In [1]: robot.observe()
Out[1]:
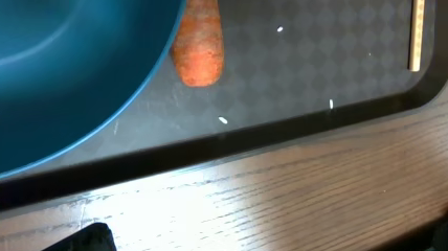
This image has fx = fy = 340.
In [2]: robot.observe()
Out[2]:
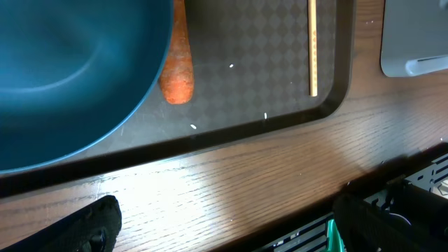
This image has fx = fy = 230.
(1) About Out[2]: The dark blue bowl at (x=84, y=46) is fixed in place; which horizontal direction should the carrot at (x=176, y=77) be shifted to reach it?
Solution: Left.
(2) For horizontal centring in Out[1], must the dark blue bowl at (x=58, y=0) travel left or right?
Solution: Right.
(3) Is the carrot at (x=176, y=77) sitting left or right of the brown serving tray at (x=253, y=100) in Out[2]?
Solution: Left.
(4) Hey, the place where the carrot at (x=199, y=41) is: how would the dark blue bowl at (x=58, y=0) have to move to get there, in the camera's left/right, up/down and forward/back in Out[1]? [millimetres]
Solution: 71 mm to the right, 20 mm down, 5 mm forward.
